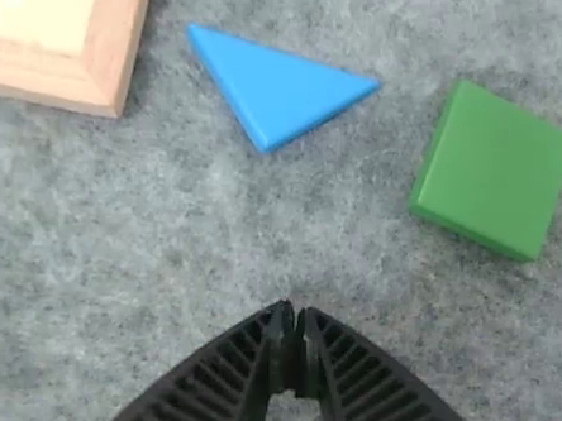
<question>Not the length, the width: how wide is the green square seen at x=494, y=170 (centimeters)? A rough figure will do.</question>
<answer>About 4 centimeters.</answer>
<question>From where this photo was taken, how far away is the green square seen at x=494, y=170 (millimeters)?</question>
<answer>I'd estimate 144 millimeters.</answer>
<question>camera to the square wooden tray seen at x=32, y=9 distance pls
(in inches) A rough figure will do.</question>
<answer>That's 5 inches.</answer>
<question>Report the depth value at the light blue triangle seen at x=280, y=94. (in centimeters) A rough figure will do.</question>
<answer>Somewhere near 14 centimeters.</answer>
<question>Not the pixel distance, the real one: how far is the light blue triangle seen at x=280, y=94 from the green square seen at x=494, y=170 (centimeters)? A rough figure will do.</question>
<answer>Around 6 centimeters, point to point.</answer>
